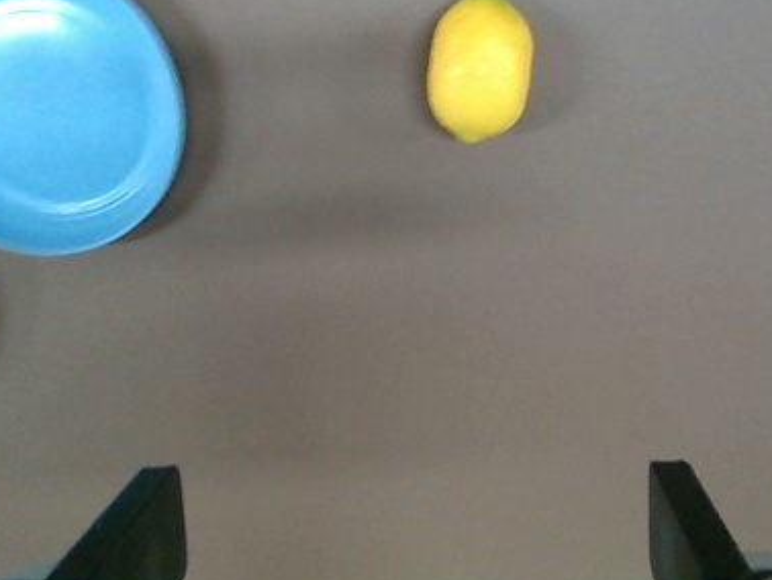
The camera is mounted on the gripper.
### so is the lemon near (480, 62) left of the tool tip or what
nope

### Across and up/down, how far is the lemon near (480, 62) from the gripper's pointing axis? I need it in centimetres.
1.9 centimetres to the right, 9.7 centimetres up.

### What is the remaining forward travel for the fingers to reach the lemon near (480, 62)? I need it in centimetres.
About 29.6 centimetres.

